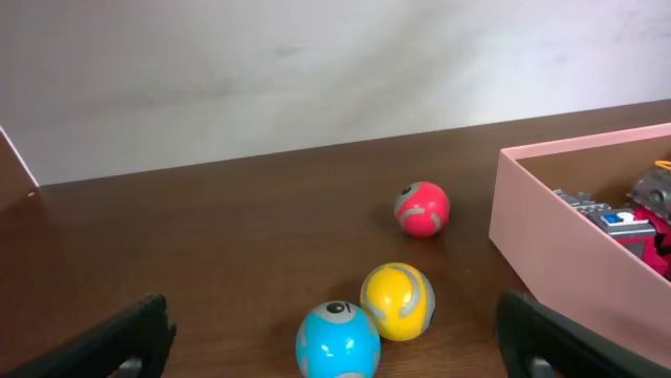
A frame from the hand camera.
| closest between the yellow ball located at column 396, row 290 and the red ball located at column 423, row 203 | the yellow ball |
| object width the red ball located at column 423, row 203 | 2.2 inches |
